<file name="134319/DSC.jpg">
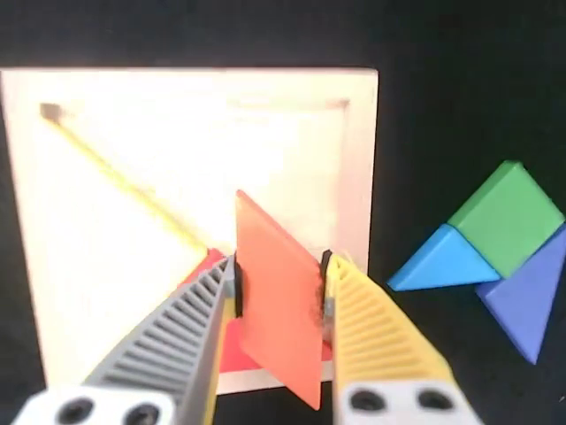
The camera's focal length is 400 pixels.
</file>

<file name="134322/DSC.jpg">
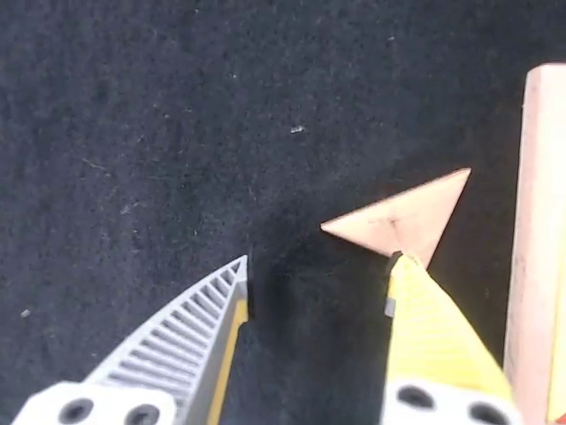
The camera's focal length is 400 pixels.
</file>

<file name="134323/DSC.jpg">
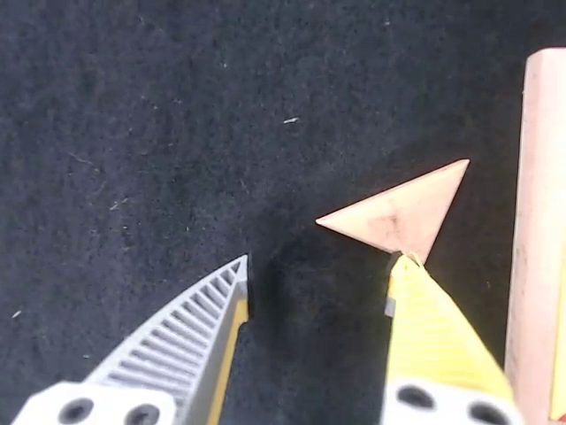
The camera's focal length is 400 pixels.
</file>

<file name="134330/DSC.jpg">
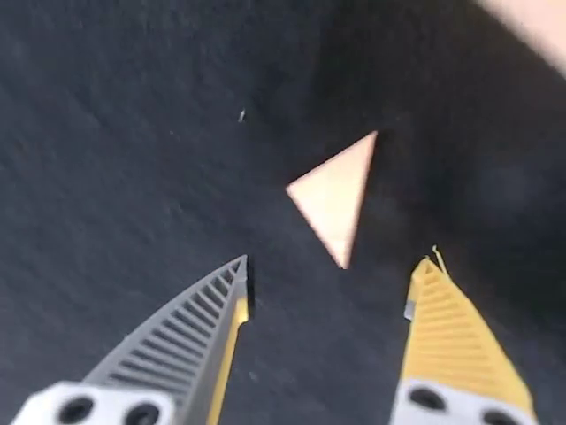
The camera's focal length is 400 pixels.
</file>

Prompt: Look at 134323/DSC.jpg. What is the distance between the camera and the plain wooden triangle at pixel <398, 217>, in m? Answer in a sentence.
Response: The photo places the plain wooden triangle at pixel <398, 217> at a depth of 0.124 m.

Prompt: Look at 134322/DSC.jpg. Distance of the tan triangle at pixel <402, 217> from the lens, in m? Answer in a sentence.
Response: The distance from the camera to the tan triangle at pixel <402, 217> is 0.125 m.

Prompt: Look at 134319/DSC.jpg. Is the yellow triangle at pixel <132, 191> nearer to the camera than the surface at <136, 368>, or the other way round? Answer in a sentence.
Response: Of the surface at <136, 368> and the yellow triangle at pixel <132, 191>, the lower depth value goes to the surface at <136, 368>.

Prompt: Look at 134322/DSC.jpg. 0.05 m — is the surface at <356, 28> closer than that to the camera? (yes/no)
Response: No

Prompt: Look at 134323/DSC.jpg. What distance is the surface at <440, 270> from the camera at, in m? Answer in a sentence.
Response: The camera sees the surface at <440, 270> at a depth of 0.126 m.

